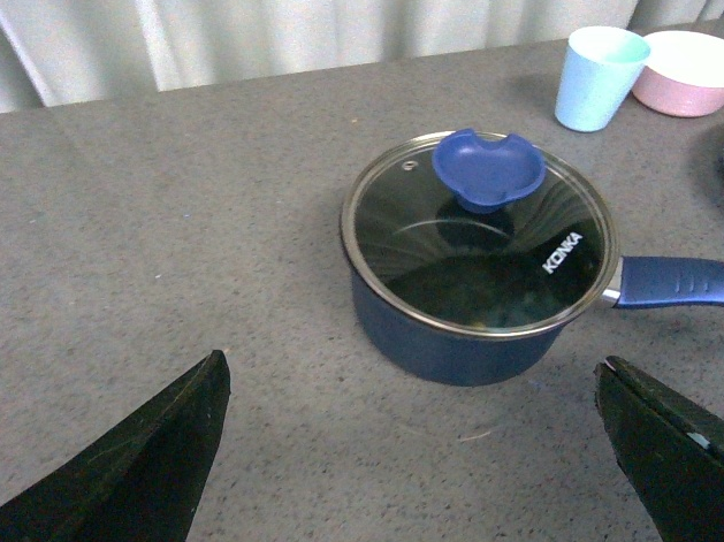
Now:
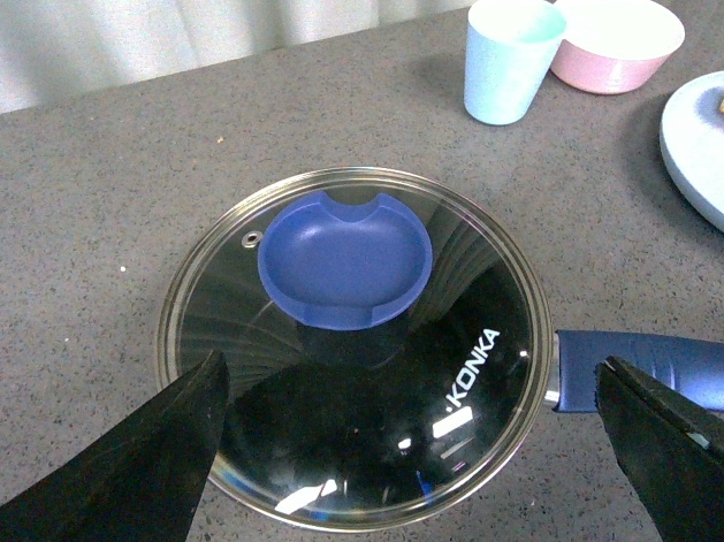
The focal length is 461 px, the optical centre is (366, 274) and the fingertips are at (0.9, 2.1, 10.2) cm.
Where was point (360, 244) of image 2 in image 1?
[498, 161]
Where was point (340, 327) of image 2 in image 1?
[484, 201]
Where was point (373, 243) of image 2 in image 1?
[506, 161]
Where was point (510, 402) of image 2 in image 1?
[586, 281]
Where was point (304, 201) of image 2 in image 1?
[460, 133]
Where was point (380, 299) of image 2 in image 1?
[511, 189]
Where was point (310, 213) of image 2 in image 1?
[464, 140]
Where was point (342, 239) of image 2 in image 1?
[485, 158]
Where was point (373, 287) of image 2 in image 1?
[506, 183]
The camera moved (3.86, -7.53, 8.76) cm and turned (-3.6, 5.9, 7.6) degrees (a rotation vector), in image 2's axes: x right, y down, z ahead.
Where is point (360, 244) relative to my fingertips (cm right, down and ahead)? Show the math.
In image 1: (498, 161)
Lens distortion: small
Without the rotation = (498, 161) rotated by (3.6, -5.9, -7.6) degrees = (432, 119)
Disparity in y = 119 - 244 = -125 px
Pixels from centre = 119 - 274 = -155 px
Depth = (focal length · move down - pixels from centre · move ahead) / disparity = (461 · (-7.53) - (-155) · 8.76) / (-125) = (-3471.33 - (-1357.8)) / (-125) = -2113.53 / (-125) = 16.9 cm
Right of the camera = (x - centre x) · depth / focal length = (360 - 366) · 16.9 / 461 = -0.2 cm
Down from the camera = (y - centre y) · depth / focal length = (244 - 274) · 16.9 / 461 = -1.1 cm
Offset = (right, down, depth) - fingertips = (-0.2, -1.1, 16.9) - (0.9, 2.1, 10.2) = (-1.1, -3.2, 6.7) cm
Between the fingers? no
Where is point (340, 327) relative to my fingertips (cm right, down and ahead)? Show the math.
In image 1: (484, 201)
Lens distortion: small
Without the rotation = (484, 201) rotated by (3.6, -5.9, -7.6) degrees = (423, 161)
Disparity in y = 161 - 327 = -166 px
Pixels from centre = 161 - 274 = -113 px
Depth = (focal length · move down - pixels from centre · move ahead) / disparity = (461 · (-7.53) - (-113) · 8.76) / (-166) = (-3471.33 - (-989.88)) / (-166) = -2481.45 / (-166) = 14.9 cm
Right of the camera = (x - centre x) · depth / focal length = (340 - 366) · 14.9 / 461 = -0.8 cm
Down from the camera = (y - centre y) · depth / focal length = (327 - 274) · 14.9 / 461 = 1.7 cm
Offset = (right, down, depth) - fingertips = (-0.8, 1.7, 14.9) - (0.9, 2.1, 10.2) = (-1.7, -0.4, 4.7) cm
Between the fingers? no
